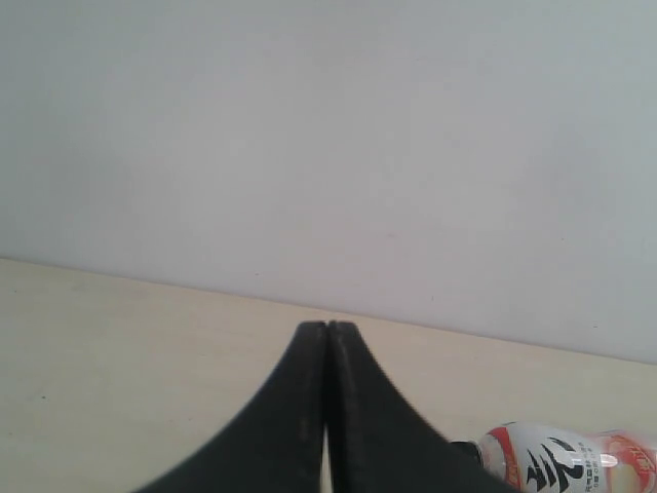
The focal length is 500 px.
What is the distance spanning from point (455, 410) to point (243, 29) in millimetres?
490

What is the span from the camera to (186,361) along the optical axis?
1.784 ft

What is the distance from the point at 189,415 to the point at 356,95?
40.1cm

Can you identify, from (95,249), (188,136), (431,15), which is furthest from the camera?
(95,249)

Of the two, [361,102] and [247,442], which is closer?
[247,442]

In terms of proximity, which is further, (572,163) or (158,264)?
(158,264)

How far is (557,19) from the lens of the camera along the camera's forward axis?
587 mm

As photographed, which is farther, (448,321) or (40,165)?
(448,321)

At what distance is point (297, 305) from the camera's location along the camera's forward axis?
72.0 centimetres

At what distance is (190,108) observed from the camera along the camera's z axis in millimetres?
626

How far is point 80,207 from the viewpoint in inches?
26.53

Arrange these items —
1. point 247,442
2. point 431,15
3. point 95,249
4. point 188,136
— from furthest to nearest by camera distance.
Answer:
point 95,249 > point 188,136 > point 431,15 > point 247,442

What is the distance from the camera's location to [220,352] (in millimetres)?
570

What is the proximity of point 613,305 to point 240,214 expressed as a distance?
1.771 ft

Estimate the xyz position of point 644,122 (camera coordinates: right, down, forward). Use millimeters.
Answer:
(392, -125, 631)

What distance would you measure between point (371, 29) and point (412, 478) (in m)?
0.591

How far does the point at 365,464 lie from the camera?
0.064m

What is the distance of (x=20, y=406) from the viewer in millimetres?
440

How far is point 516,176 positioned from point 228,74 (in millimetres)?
386

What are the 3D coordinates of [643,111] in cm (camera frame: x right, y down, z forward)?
(38.8, -13.8, 62.5)

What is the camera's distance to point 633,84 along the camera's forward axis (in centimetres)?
61.4

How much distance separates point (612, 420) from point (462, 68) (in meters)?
0.445

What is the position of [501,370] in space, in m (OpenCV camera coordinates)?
(0.225, 0.188, 0.655)
